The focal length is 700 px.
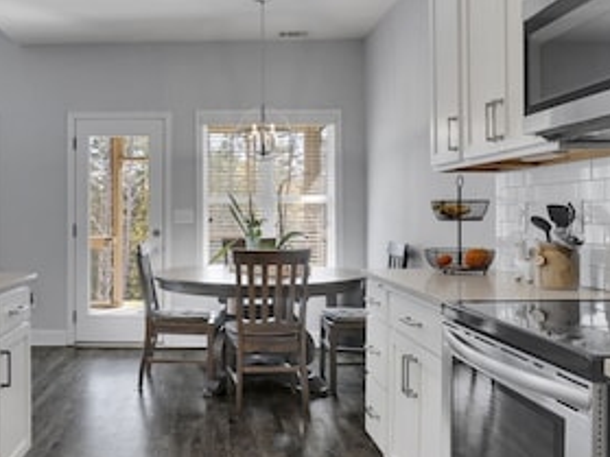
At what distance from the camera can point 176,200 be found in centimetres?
575

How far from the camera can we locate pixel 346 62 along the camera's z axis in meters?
5.99

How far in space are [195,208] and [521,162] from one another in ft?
11.0

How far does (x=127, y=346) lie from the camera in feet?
18.7

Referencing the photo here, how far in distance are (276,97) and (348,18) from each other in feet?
3.09

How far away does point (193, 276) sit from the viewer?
426 cm

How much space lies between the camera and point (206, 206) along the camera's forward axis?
19.0 feet

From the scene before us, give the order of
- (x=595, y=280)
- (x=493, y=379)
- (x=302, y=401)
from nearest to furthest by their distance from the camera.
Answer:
(x=493, y=379) < (x=595, y=280) < (x=302, y=401)

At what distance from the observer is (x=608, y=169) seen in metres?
2.51

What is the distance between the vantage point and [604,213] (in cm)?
253

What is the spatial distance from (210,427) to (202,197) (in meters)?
2.52

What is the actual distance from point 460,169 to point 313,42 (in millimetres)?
3190

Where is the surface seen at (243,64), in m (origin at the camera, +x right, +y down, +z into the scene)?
(-0.54, -1.38, 5.85)

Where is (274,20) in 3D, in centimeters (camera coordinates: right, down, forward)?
(-25, -155, 521)

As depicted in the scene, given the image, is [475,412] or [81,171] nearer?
[475,412]

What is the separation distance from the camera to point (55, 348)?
5.53 meters

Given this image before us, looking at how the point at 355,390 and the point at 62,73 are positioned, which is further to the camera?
the point at 62,73

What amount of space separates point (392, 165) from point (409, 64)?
2.59 ft

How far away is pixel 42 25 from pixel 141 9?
839 mm

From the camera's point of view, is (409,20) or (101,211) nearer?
(409,20)

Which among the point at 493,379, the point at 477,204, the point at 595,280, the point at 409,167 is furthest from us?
the point at 409,167

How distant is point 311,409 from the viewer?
162 inches

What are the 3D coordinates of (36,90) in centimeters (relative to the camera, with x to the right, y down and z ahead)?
(-226, -117, 554)
